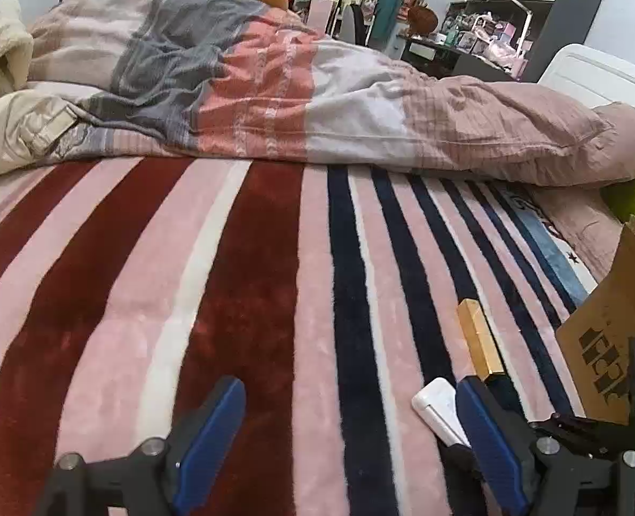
- does the point at column 173, row 133 sit closer to the lens than the point at column 81, row 179 does
= no
- How far does the point at column 347, row 69 sit from the rumpled quilt at column 299, row 90 in cm? Leave out the unit.
= 9.7
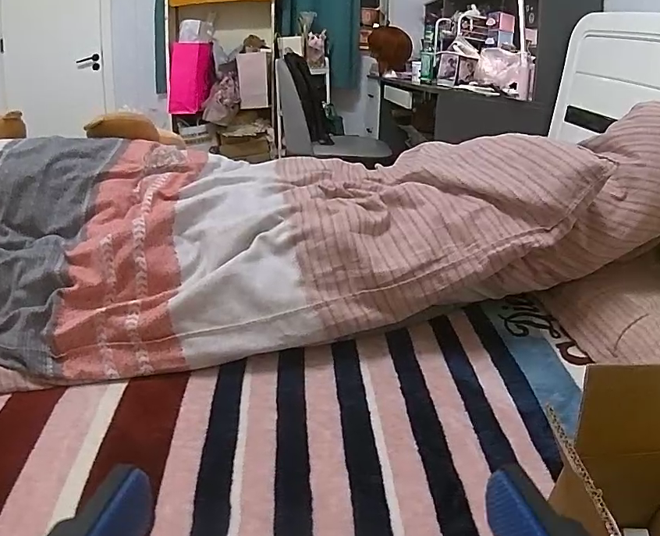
- does the rumpled duvet at column 242, row 232 sit closer to the lens than the box at column 656, row 458 does
= no
- How far does the box at column 656, row 458 sit from the rumpled duvet at column 242, row 232 in cm? Leave out the unit.
= 50.4
